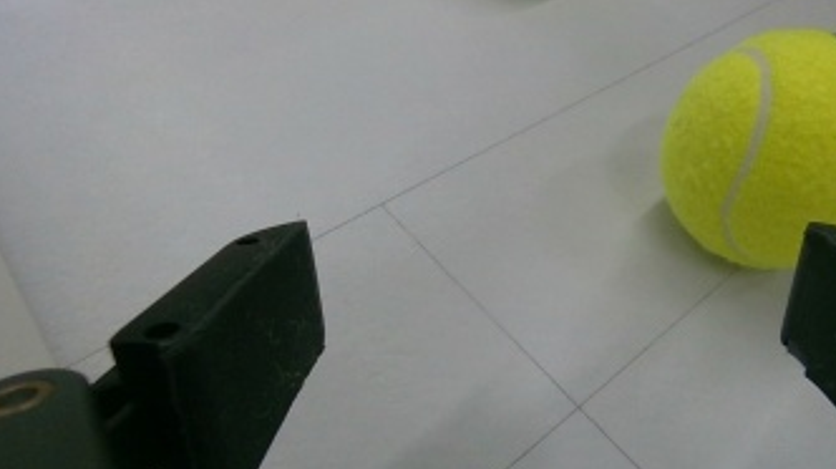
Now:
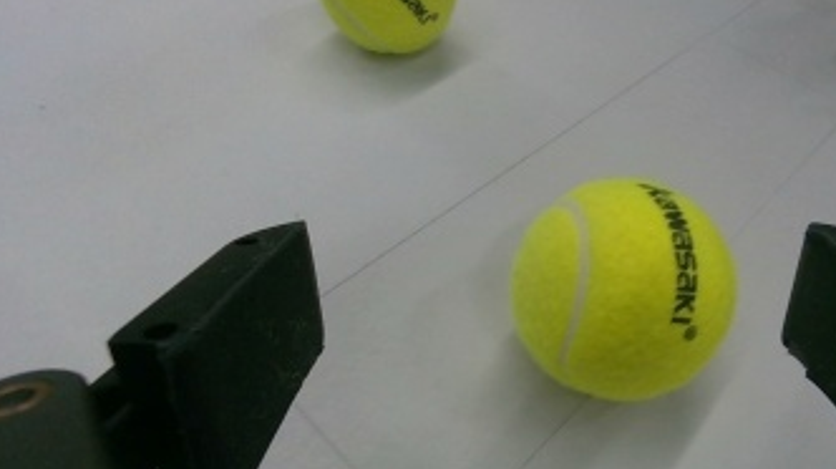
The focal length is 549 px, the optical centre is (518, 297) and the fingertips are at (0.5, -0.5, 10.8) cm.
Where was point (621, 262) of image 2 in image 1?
[809, 89]
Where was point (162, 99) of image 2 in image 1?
out of view
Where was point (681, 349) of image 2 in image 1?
out of view
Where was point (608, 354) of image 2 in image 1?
[785, 191]
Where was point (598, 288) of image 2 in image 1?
[782, 117]
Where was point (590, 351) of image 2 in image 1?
[766, 188]
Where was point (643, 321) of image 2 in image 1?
[830, 153]
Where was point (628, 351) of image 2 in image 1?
[809, 188]
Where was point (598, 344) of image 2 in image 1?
[776, 179]
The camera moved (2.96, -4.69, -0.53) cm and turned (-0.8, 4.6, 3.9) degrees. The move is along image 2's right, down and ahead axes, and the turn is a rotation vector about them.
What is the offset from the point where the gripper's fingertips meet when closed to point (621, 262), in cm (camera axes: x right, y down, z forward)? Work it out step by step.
Match in image 1: (809, 89)
Lens distortion: small
With the camera's turn undone = (809, 89) rotated by (0.8, -4.6, -3.9) degrees = (742, 71)
Disparity in y = 71 - 262 = -191 px
Pixels from centre = 71 - 297 = -226 px
Depth = (focal length * move down - pixels from centre * move ahead) / disparity = (549 * (-4.69) - (-226) * (-0.53)) / (-191) = (-2574.81 - 119.78) / (-191) = -2694.59 / (-191) = 14.1 cm
Right of the camera = (x - centre x) * depth / focal length = (621 - 518) * 14.1 / 549 = 2.6 cm
Down from the camera = (y - centre y) * depth / focal length = (262 - 297) * 14.1 / 549 = -0.9 cm
Offset = (right, down, depth) - fingertips = (2.6, -0.9, 14.1) - (0.5, -0.5, 10.8) = (2.1, -0.4, 3.3) cm
Is that point where the fingertips would close? no
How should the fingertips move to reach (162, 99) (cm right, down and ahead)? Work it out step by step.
Match in image 1: out of view, so can't triangulate
Estimated depth ~ 24.7 cm
Right of the camera ~ -16.2 cm
Down from the camera ~ -9.0 cm
Offset = (right, down, depth) - fingertips = (-16.2, -9.0, 24.7) - (0.5, -0.5, 10.8) = (-16.7, -8.5, 13.9) cm
Is that point where the fingertips would close? no
